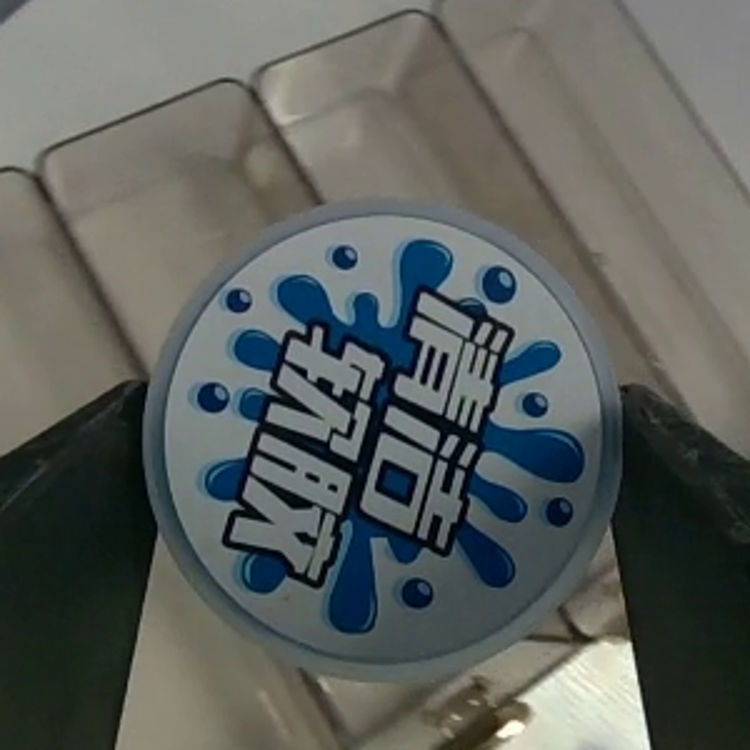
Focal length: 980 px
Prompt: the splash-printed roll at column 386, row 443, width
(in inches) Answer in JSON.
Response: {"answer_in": 2.4}

